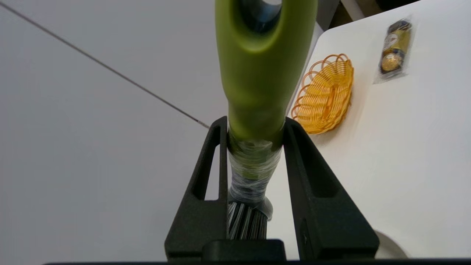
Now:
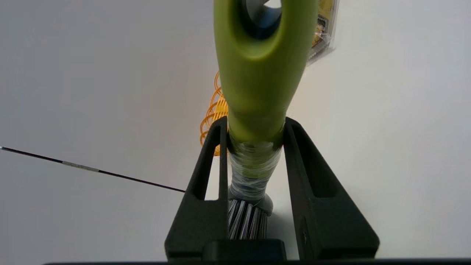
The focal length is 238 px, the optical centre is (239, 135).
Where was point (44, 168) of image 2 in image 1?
[188, 123]
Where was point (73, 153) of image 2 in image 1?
[204, 116]
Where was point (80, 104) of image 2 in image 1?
[213, 81]
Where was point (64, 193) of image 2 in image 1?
[196, 144]
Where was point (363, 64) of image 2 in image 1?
[431, 89]
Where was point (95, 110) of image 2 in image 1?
[220, 88]
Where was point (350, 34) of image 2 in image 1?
[421, 66]
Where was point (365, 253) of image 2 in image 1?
on the gripper
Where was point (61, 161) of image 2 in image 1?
[197, 120]
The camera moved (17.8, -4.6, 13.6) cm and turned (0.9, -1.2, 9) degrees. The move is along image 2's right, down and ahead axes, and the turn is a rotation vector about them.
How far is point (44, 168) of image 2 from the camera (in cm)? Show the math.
Same point in image 1: (188, 123)
Lens distortion: small
Corrected for the turn = (188, 123) rotated by (-0.9, 1.2, -9) degrees = (192, 134)
Shift in x = 192 - 44 = 148 px
Pixels from centre = 192 - 239 = -47 px
Depth = (focal length * move right - pixels from centre * move ahead) / shift = (238 * 17.8 - (-47) * 13.6) / 148 = (4236.4 - (-639.2)) / 148 = 4875.6 / 148 = 32.9 cm
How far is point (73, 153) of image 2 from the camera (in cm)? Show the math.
Same point in image 1: (204, 116)
Lens distortion: small
Corrected for the turn = (204, 116) rotated by (-0.9, 1.2, -9) degrees = (207, 125)
Shift in x = 207 - 73 = 134 px
Pixels from centre = 207 - 239 = -32 px
Depth = (focal length * move right - pixels from centre * move ahead) / shift = (238 * 17.8 - (-32) * 13.6) / 134 = (4236.4 - (-435.2)) / 134 = 4671.6 / 134 = 34.9 cm
